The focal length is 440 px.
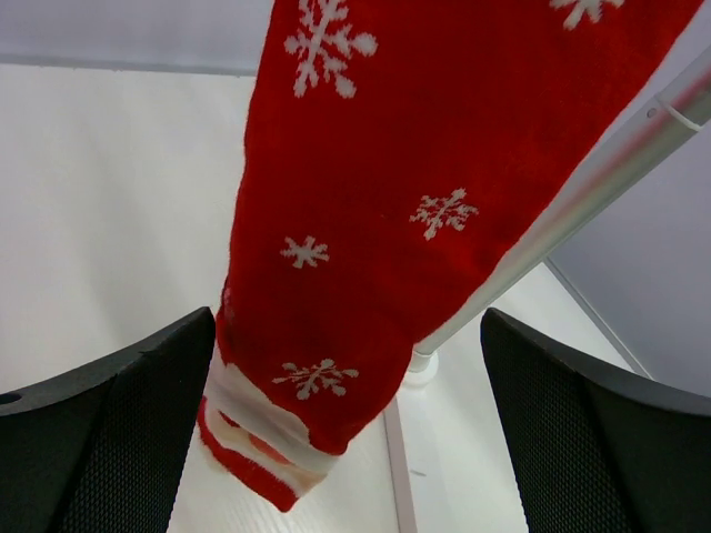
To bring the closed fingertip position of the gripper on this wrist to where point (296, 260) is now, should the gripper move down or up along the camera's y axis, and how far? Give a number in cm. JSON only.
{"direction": "up", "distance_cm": 2.0}

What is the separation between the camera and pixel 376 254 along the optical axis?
0.104 m

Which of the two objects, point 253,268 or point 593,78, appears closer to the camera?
point 593,78

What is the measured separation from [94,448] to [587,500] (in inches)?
3.72

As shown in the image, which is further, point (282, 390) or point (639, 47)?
point (282, 390)

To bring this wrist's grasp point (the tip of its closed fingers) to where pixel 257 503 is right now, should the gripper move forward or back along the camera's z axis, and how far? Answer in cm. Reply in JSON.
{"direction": "forward", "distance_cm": 10.7}

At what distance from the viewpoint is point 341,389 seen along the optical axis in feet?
0.421

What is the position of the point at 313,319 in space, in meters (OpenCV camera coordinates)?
(-0.011, 0.013, 0.116)

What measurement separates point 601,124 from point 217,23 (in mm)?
481

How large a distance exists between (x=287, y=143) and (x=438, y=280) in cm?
4.8

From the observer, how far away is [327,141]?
9.1 centimetres

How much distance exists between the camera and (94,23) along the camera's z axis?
39.4cm

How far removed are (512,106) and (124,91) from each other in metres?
0.422

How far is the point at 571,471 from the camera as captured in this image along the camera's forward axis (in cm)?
9.1

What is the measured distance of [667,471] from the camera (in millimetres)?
63

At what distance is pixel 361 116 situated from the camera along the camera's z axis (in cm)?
8.8

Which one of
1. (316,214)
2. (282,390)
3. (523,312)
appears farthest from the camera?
(523,312)

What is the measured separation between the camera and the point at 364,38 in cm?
8.0

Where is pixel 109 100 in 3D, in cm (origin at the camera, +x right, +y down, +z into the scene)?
(-22.1, -15.1, 38.6)

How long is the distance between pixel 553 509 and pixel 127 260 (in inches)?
11.81

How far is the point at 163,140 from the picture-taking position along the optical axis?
38.8cm

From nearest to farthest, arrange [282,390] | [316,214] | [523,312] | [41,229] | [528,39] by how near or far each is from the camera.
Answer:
[528,39], [316,214], [282,390], [41,229], [523,312]

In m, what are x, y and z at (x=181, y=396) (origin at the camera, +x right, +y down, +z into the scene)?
(-0.048, 0.035, 0.119)

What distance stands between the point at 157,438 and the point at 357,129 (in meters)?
0.086

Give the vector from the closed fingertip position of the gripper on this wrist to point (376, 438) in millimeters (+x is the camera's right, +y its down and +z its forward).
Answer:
(17, 104, 166)

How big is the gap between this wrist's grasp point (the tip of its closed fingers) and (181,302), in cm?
19.8

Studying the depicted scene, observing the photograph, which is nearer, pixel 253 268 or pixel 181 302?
pixel 253 268
